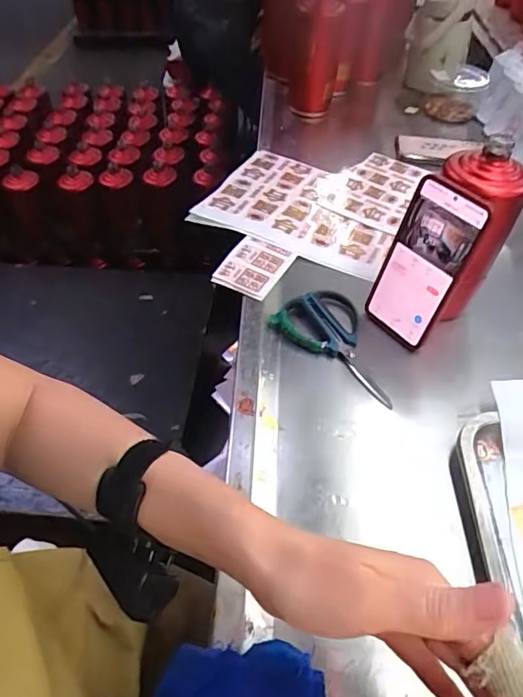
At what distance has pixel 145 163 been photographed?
120.0 cm

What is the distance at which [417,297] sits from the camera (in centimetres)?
52.8

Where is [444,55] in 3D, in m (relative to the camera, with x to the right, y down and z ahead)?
(0.359, -0.573, 0.999)

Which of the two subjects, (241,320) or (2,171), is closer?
(241,320)

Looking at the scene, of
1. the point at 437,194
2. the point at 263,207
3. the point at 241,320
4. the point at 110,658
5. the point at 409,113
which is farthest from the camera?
the point at 409,113

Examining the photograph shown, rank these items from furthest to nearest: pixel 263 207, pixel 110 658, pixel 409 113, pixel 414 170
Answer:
pixel 409 113 → pixel 414 170 → pixel 263 207 → pixel 110 658

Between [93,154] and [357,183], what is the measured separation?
76.2cm

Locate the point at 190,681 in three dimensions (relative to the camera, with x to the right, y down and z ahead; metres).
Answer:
(-0.043, 0.200, 0.307)

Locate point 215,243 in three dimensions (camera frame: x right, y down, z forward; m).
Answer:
(-0.107, -0.244, 1.189)

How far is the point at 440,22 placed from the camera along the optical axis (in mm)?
967

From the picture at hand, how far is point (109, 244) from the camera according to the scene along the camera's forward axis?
126.7 centimetres

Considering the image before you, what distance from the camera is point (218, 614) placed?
14.61 inches

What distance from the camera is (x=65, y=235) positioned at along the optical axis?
127.3 cm

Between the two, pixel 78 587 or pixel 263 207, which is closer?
pixel 78 587

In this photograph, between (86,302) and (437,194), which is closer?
(437,194)

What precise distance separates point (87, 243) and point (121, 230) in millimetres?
103

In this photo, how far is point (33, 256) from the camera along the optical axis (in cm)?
129.6

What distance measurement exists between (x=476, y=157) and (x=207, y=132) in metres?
0.972

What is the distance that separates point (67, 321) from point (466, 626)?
42.52 inches

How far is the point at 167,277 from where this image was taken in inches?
48.05

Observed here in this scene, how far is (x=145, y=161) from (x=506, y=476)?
105.7 centimetres

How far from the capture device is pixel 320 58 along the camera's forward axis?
84.8cm

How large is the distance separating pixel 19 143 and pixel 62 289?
0.463 m
